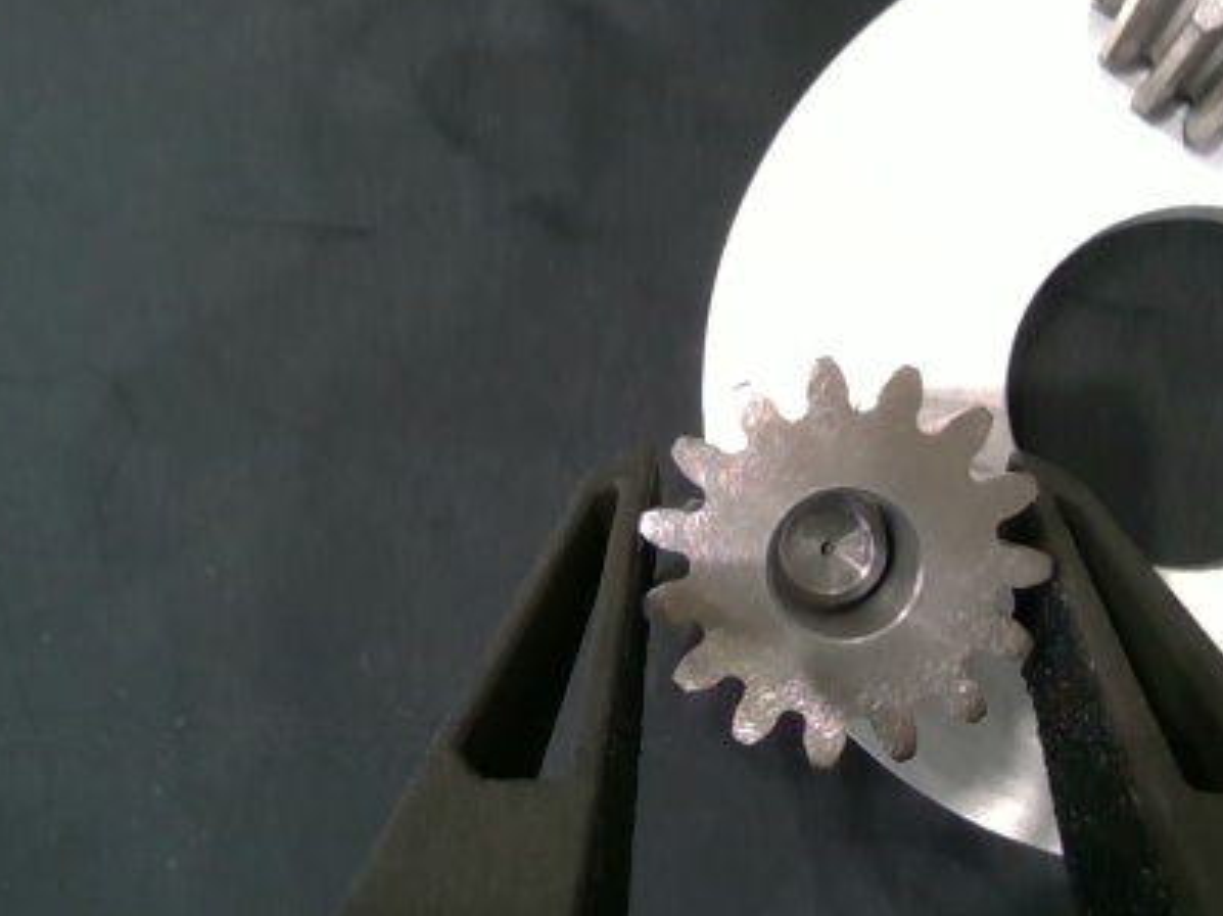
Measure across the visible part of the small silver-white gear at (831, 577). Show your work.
Real span ~ 3.9 cm
Edge pixels: (682, 662), (1013, 475)
Span in pixels = sqrt((1013 - 682)**2 + (662 - 475)**2) = 380 px
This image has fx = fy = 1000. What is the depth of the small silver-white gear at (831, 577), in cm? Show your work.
Depth = focal length * real span / span in pixels = 1000 * 3.9 / 380 = 10.3 cm
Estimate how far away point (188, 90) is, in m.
0.160
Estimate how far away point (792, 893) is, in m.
0.158
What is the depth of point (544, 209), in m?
0.155
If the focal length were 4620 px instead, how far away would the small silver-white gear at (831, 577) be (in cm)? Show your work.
Depth = focal length * real span / span in pixels = 4620 * 3.9 / 380 = 47.4 cm
